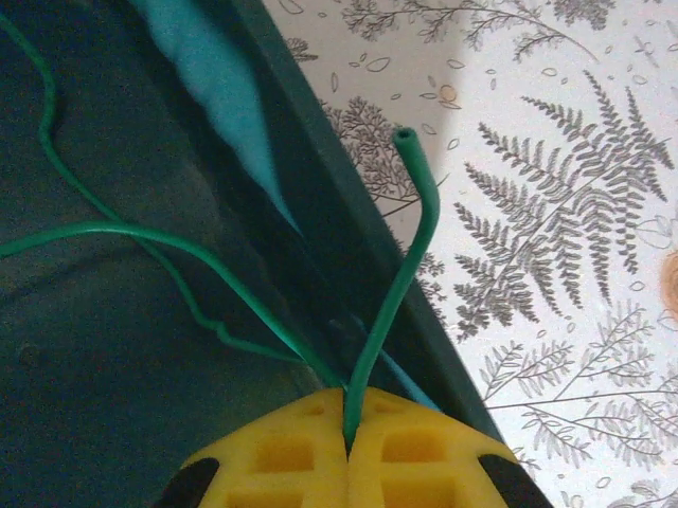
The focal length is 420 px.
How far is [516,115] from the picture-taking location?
181mm

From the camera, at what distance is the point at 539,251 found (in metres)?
0.18

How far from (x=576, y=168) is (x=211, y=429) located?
0.19 meters

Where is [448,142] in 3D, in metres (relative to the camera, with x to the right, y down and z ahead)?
(0.043, -0.045, 0.168)

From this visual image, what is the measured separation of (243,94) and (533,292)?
0.14 m

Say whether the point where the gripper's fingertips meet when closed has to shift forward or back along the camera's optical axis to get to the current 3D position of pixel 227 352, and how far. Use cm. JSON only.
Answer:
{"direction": "forward", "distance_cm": 3.5}

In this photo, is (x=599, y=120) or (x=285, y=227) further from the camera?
(x=599, y=120)

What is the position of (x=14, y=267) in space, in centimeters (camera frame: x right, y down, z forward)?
(-9.1, 0.4, 11.3)

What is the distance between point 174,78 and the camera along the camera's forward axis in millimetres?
126

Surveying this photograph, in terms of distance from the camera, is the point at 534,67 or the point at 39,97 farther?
the point at 534,67

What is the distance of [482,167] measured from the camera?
0.17 metres

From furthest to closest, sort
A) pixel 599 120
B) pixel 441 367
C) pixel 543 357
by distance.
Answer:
pixel 599 120, pixel 543 357, pixel 441 367

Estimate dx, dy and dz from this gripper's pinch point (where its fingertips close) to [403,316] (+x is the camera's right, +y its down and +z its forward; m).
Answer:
(0.011, -0.023, -0.011)

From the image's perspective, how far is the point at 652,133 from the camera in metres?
0.21

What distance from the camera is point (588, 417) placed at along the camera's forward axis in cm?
17.8

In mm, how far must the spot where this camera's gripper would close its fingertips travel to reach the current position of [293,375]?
44

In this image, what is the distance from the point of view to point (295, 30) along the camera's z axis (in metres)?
0.15

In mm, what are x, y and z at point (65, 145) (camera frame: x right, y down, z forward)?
(-81, -32, 119)

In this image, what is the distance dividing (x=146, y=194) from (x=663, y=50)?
0.869 ft

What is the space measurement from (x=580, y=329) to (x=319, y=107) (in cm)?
16.2

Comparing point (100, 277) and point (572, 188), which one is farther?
point (572, 188)

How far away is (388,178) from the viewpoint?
0.16 metres

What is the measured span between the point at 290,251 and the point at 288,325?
0.03 m

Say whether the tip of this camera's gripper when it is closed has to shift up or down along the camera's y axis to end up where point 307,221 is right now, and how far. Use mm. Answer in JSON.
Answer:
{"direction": "up", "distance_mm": 43}

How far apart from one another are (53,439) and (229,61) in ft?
0.36

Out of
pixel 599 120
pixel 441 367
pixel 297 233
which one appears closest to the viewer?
pixel 441 367

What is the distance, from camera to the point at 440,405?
0.09m
